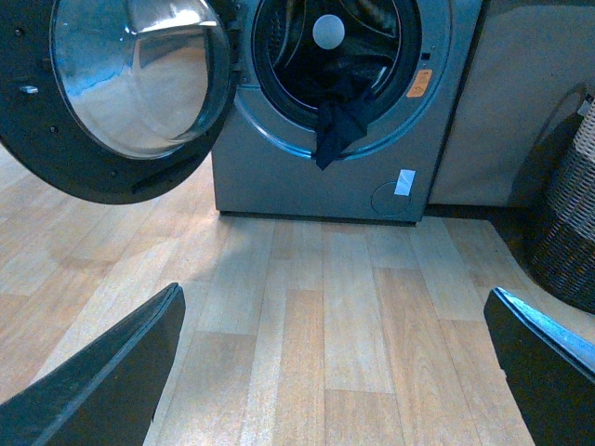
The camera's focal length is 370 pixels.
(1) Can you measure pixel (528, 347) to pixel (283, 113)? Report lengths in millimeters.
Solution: Approximately 920 millimeters.
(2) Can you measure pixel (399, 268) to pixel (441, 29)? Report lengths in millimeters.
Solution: Approximately 579 millimeters.
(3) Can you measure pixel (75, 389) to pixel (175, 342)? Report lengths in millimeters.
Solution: Approximately 31 millimeters.
